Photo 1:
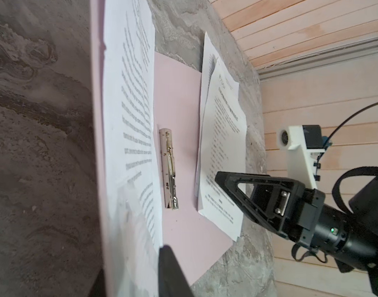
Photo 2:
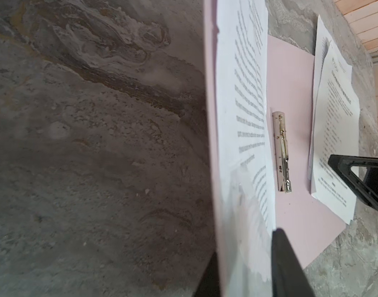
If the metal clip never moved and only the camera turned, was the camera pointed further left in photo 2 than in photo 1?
yes
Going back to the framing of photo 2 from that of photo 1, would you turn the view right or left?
left
